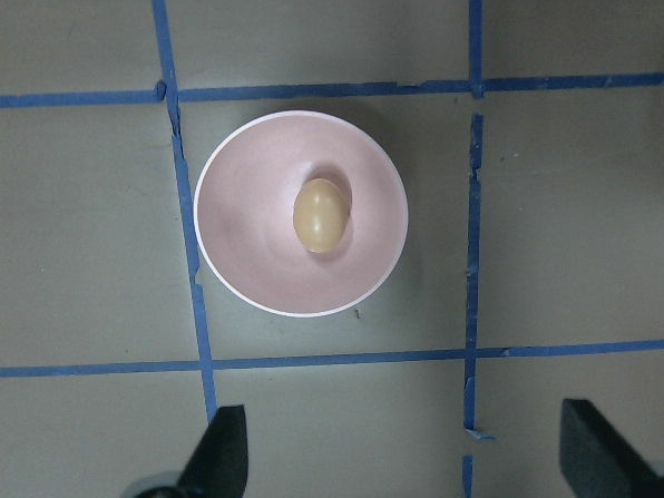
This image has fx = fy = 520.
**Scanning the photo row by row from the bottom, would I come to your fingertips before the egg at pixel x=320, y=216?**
Yes.

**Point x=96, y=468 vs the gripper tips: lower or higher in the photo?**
Point x=96, y=468 is lower in the photo.

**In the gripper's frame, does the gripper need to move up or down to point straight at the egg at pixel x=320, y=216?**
To aim directly at the egg at pixel x=320, y=216, the end effector must shift, in its own frame, up.

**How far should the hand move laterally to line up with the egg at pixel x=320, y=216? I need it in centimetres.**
To be in line with the egg at pixel x=320, y=216, the fingertips should slide 4.3 centimetres to the left.

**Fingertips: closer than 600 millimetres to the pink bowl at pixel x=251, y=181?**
yes

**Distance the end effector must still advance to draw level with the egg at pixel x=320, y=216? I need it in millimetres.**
The approach-axis offset between the TCP and the egg at pixel x=320, y=216 is 239 millimetres.

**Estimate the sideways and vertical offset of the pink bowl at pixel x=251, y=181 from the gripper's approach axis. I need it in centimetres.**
The sideways and vertical offset from the gripper's axis to the pink bowl at pixel x=251, y=181 is 9.9 centimetres to the left and 7.1 centimetres up.

